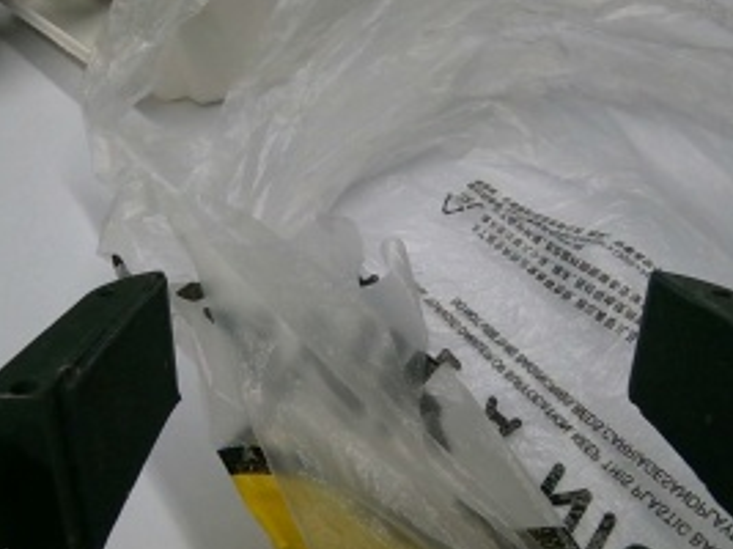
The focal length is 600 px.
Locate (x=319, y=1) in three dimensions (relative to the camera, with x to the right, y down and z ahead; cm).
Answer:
(-1.8, -10.6, 23.3)

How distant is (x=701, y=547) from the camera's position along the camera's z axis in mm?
146

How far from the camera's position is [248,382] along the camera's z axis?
0.138 m

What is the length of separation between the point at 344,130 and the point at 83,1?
291mm

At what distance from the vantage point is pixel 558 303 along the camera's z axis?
19.9 centimetres

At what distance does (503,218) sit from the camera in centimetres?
22.7

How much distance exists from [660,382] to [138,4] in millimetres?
215

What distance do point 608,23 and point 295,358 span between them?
209 mm

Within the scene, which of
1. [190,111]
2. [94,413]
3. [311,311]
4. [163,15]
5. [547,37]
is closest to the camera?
[94,413]

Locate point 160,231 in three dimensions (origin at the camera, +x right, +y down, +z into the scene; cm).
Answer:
(-6.7, -1.4, 19.4)

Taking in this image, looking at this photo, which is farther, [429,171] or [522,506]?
[429,171]

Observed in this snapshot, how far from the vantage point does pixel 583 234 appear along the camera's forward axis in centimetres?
21.6

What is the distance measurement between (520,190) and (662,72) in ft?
0.302

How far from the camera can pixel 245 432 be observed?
5.24 inches

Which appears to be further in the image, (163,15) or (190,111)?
(190,111)

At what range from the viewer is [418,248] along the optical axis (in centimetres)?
22.5

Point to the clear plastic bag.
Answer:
(536, 171)

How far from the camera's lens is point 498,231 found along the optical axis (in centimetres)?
22.4
